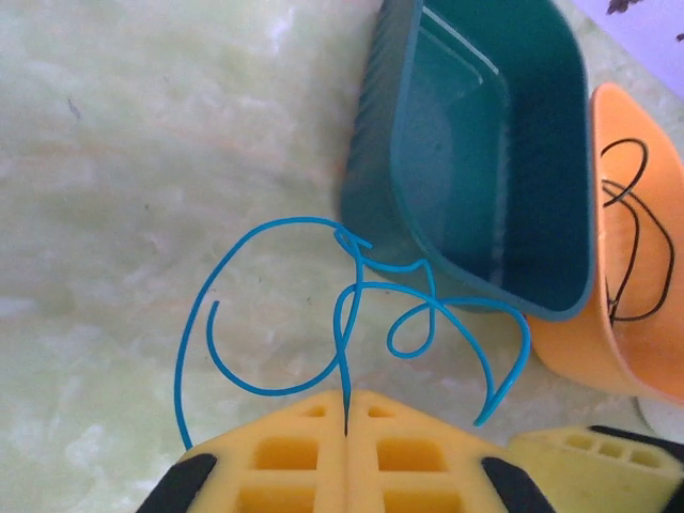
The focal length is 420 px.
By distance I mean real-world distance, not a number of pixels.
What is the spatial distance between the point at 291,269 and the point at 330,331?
0.039 m

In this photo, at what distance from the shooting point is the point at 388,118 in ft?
0.645

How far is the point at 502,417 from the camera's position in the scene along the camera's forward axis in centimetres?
28.1

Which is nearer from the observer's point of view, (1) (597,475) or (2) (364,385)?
(1) (597,475)

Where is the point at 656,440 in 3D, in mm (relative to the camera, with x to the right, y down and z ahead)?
(133, 78, 176)

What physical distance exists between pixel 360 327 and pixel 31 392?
149mm

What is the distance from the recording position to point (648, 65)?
0.625 meters

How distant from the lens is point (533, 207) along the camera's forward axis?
30.1 cm

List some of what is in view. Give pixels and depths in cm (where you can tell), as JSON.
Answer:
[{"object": "blue cable", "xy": [280, 221]}, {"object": "orange tray", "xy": [641, 353], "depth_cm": 36.1}]

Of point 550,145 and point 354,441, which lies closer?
point 354,441

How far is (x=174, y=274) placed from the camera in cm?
18.6

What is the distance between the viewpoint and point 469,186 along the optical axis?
0.306 meters

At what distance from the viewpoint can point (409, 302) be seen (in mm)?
257

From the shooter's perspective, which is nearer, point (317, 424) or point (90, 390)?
point (317, 424)

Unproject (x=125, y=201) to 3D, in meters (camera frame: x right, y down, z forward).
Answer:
(-0.094, -0.024, 0.181)

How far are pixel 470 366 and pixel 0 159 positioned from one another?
26.8 centimetres

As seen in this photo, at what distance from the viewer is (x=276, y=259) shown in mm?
215

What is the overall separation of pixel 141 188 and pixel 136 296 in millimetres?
48
